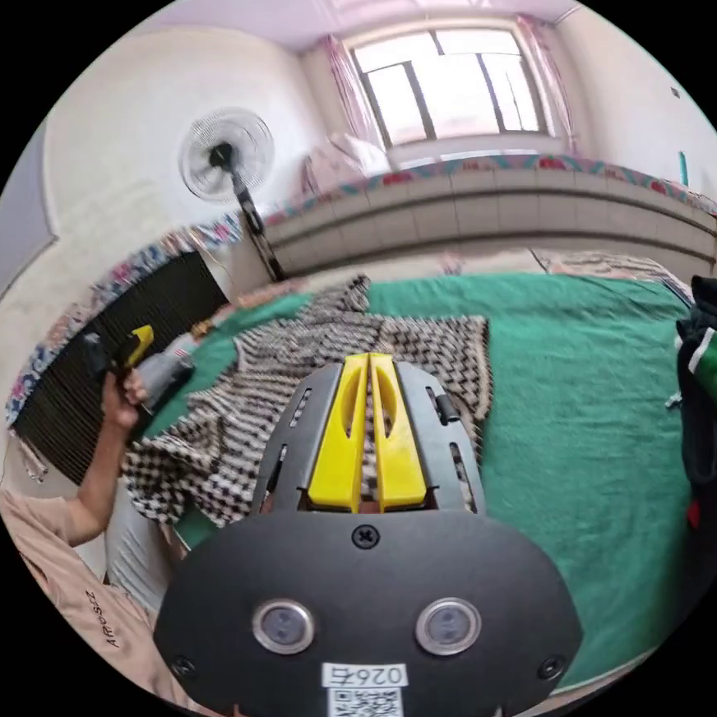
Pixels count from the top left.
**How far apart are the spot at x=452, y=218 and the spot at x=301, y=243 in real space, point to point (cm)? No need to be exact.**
Best guess: 125 cm.

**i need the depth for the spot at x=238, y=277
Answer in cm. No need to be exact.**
The camera is 174 cm from the spot at x=238, y=277.

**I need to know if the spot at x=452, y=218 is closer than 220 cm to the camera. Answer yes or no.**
Yes.

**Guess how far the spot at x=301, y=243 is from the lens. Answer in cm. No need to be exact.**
The camera is 182 cm from the spot at x=301, y=243.

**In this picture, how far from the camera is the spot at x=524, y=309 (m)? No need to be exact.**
About 0.52 m from the camera.

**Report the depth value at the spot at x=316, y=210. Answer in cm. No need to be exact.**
Estimated at 156 cm.

